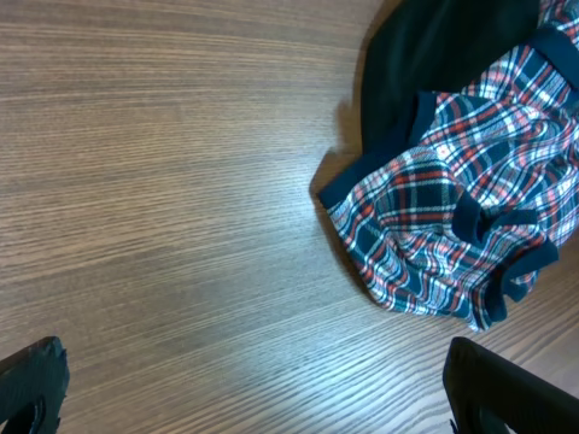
The depth of point x=340, y=83 exceeds that of point x=240, y=127 by 6 centimetres.
The scene depth at point x=309, y=275 is 35 centimetres.
Measured point to point, point x=245, y=345 and point x=240, y=127 are 17 centimetres apart.
A straight line from point x=392, y=72 to point x=514, y=344 would be 41 centimetres long.
From the viewpoint of this photo, point x=514, y=344 is 55 centimetres away.
Measured in 3D, the distance from point x=309, y=275 to point x=340, y=83 is 18 centimetres.
